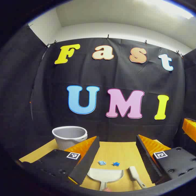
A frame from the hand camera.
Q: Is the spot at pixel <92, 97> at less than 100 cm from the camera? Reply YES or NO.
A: YES
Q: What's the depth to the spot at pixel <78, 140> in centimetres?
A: 39.0 cm.
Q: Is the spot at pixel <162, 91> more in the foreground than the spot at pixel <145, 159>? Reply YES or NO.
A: NO
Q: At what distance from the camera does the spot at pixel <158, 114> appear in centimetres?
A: The depth is 70.7 cm.
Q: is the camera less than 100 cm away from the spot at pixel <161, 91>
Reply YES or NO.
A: YES
